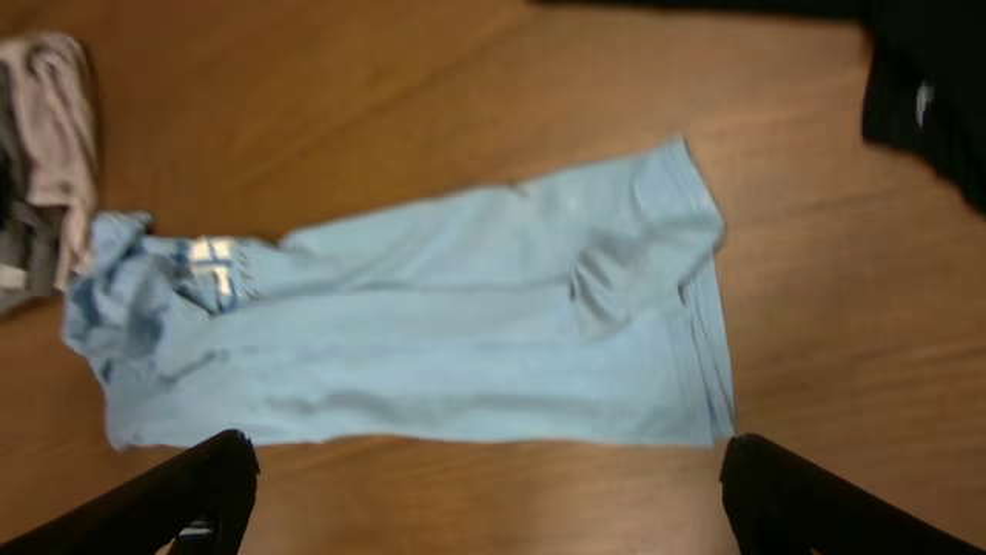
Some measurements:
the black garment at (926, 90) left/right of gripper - Right.
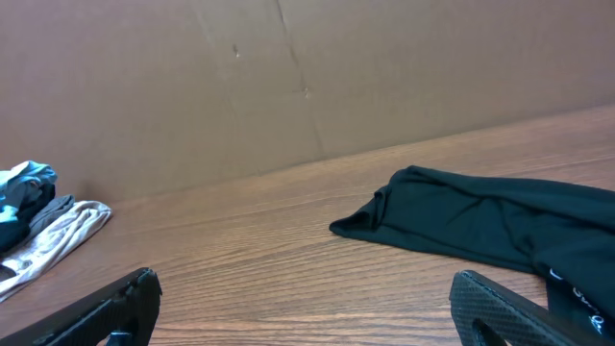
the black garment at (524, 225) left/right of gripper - Right.
